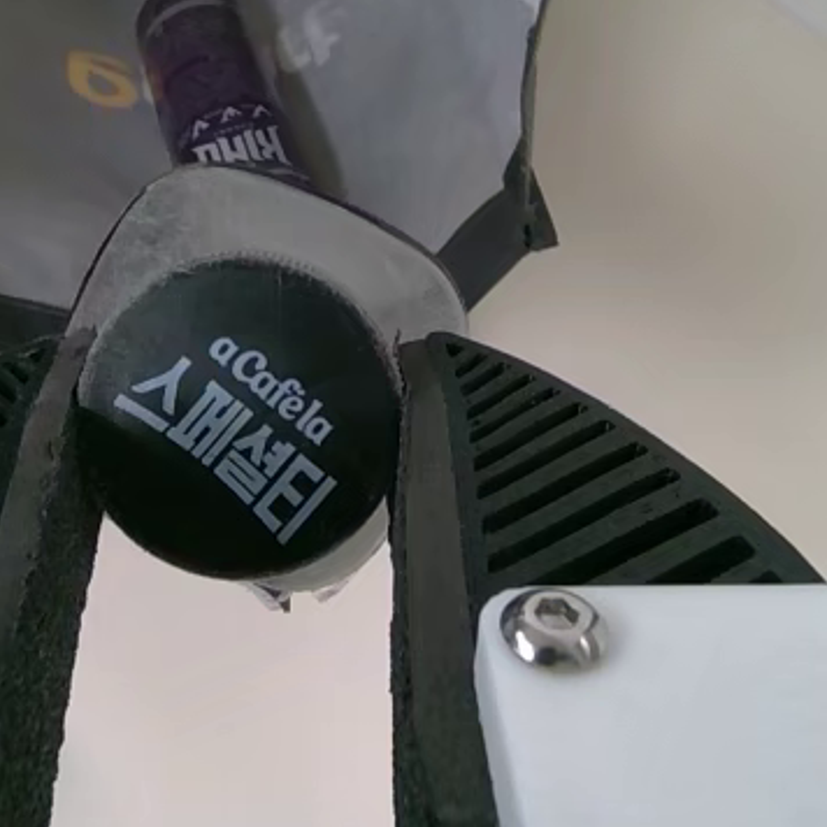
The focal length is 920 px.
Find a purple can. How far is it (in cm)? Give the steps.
Location: (221, 117)
Edge pixels: (158, 115), (264, 74)
Size in the image = sqrt((264 - 158)**2 + (115 - 74)**2) = 114 px
Physical size ~ 5.0 cm
Depth = focal length * physical size / size in the image = 920 * 5.0 / 114 = 40.4 cm
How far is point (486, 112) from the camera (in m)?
0.322
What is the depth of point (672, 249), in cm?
44.3
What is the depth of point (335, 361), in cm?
10.5
